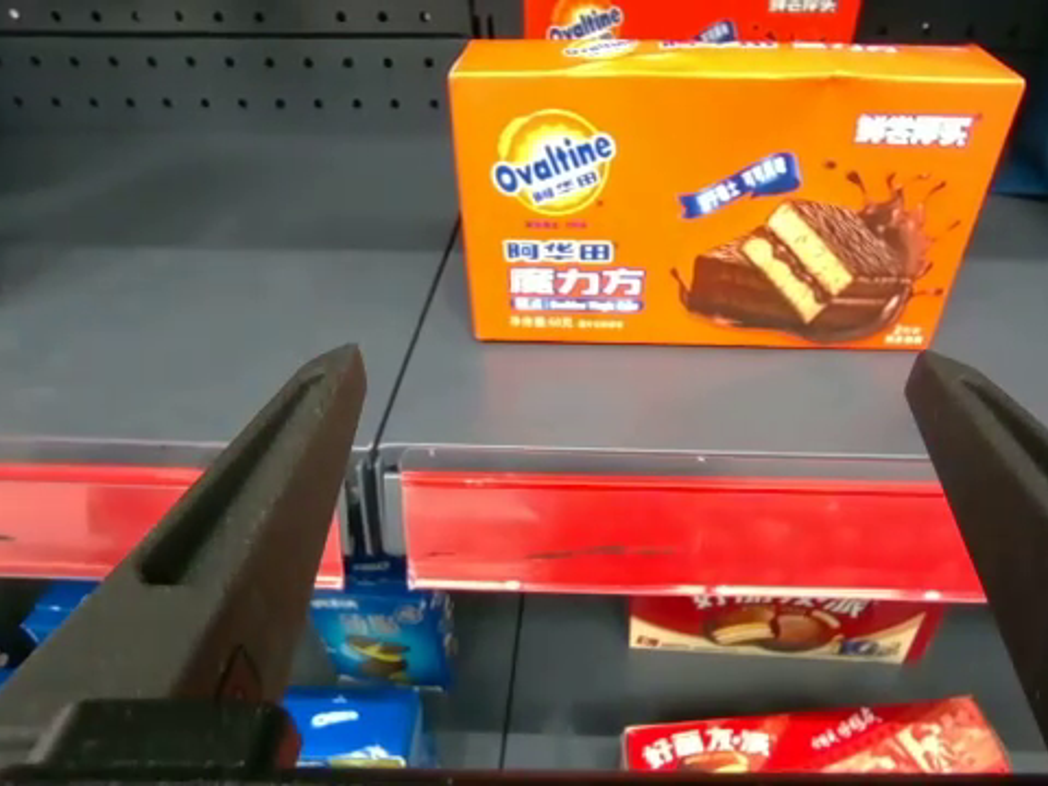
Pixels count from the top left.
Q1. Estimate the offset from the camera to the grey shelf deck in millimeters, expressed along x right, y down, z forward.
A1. -179, -63, 336

